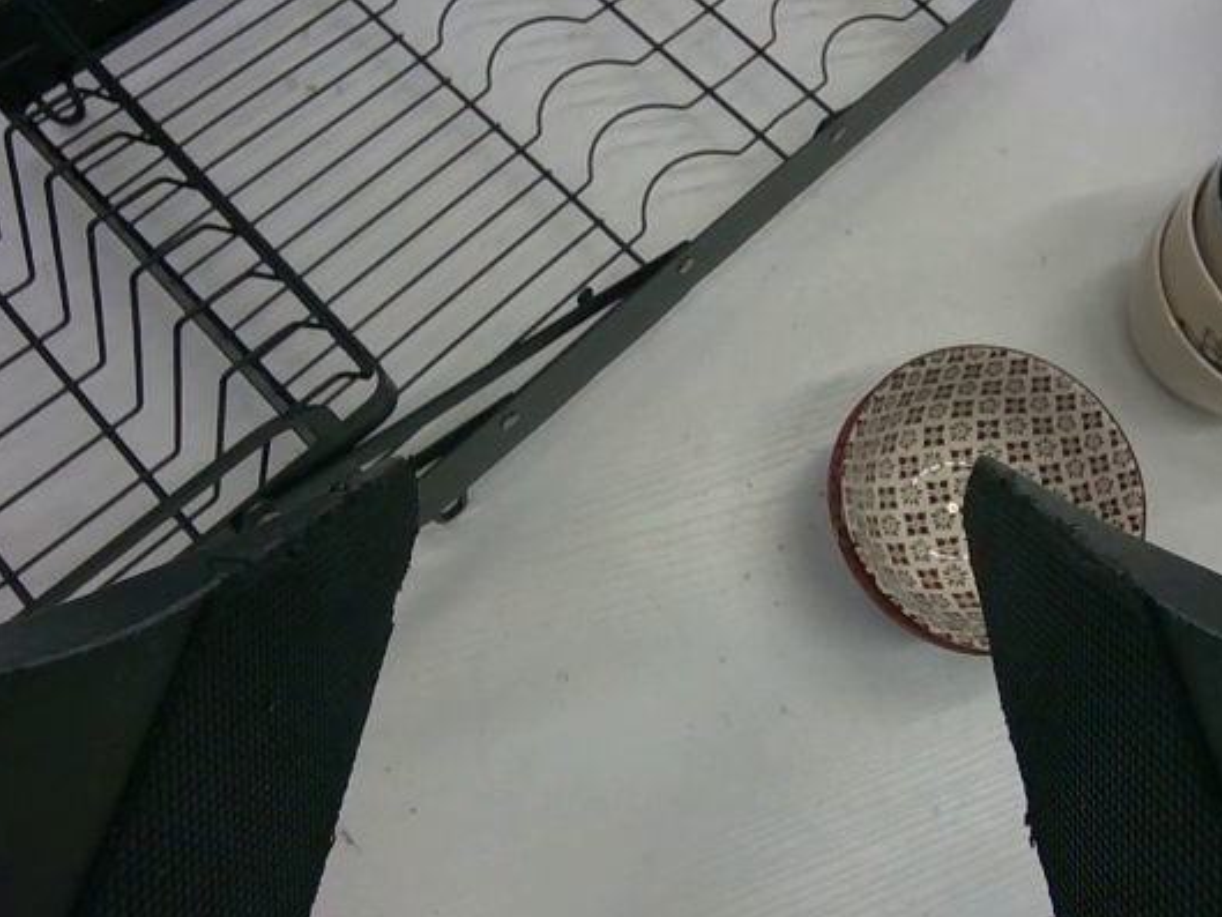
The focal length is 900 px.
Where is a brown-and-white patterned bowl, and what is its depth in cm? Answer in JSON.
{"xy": [964, 403], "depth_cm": 37.6}
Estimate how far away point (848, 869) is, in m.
0.35
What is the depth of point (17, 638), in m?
0.07
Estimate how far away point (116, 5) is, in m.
0.42
